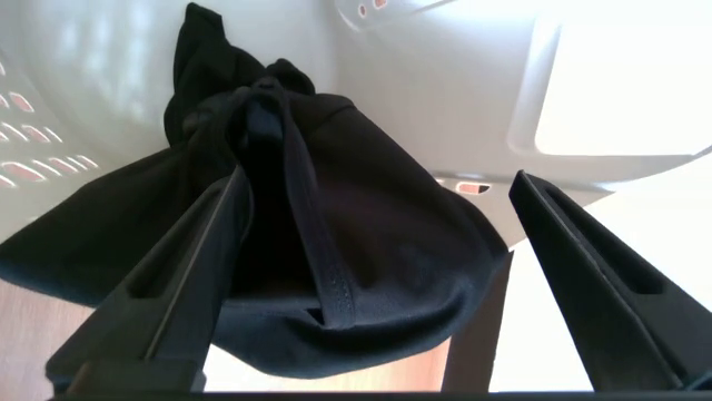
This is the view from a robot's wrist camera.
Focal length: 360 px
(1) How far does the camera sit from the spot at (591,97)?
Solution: 9.0 inches
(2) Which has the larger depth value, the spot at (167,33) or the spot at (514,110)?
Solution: The spot at (167,33)
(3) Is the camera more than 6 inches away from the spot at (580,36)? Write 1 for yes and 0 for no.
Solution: 1
